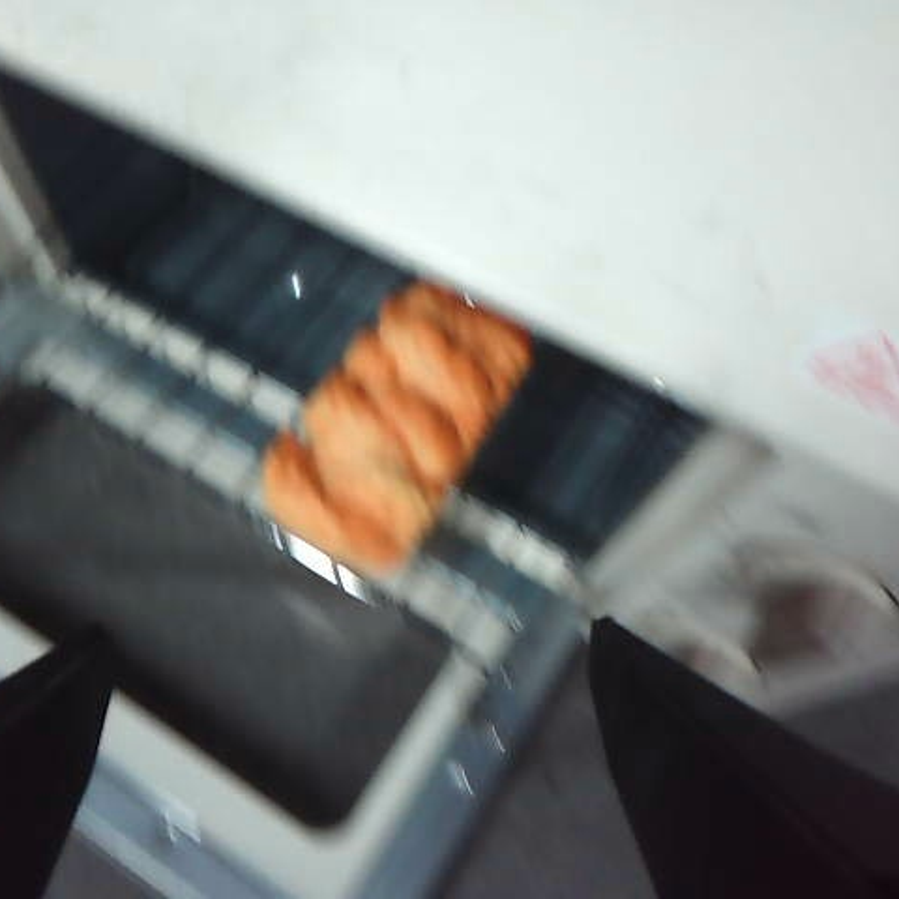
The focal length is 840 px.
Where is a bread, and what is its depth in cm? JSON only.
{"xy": [394, 427], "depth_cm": 26.3}
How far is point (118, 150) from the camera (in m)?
0.358
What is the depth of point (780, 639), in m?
0.203
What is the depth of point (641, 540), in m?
0.240
